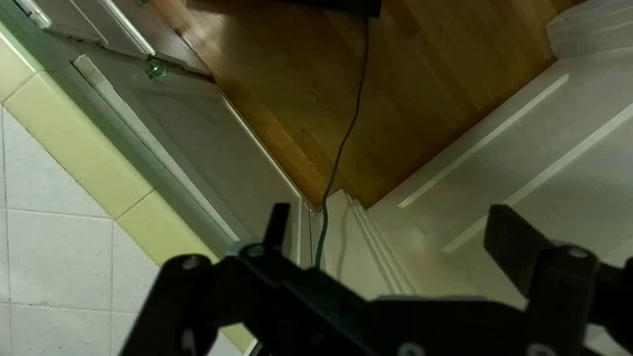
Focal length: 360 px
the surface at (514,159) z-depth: 0.90 m.
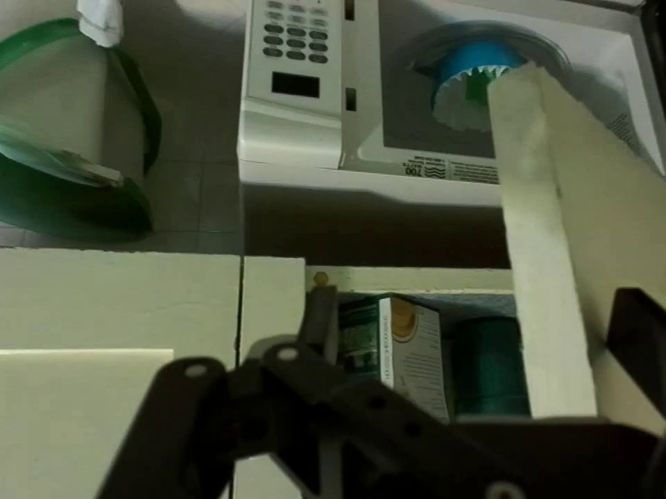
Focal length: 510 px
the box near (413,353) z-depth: 0.41 m.
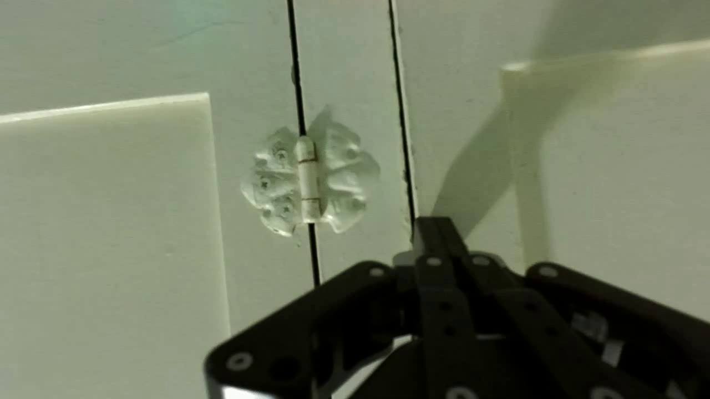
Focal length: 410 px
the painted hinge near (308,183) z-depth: 0.19 m.
